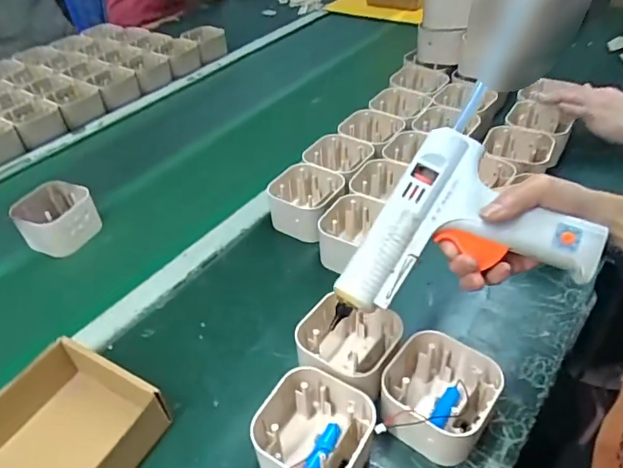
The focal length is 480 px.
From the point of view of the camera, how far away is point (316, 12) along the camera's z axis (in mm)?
1292

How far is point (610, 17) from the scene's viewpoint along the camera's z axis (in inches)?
42.77

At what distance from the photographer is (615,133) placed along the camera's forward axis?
2.265ft

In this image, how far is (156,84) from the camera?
3.480ft

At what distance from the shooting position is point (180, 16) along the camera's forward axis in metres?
1.512

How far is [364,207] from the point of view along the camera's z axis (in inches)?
24.12

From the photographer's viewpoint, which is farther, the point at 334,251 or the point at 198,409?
the point at 334,251

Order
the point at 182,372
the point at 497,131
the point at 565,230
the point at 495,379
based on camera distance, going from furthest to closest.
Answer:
the point at 497,131 → the point at 182,372 → the point at 495,379 → the point at 565,230

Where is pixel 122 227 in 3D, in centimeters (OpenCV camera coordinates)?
(-28.0, -0.9, 70.2)

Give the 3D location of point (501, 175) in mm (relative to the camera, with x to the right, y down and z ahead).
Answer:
(250, -76, 647)

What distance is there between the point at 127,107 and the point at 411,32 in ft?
2.105

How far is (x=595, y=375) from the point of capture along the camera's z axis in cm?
103.8

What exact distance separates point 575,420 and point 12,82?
140.6 centimetres

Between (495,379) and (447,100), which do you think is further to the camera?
(447,100)

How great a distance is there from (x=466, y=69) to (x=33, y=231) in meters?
0.787

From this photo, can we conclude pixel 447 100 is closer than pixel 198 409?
No

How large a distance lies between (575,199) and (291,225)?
336 mm

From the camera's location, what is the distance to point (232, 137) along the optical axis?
36.19 inches

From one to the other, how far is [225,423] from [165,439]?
5.7 cm

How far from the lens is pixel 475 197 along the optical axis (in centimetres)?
40.0

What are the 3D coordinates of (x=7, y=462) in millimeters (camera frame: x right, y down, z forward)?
(-291, 219, 443)

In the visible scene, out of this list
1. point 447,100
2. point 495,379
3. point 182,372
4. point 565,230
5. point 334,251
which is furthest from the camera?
point 447,100

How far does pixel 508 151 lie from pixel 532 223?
1.177 ft
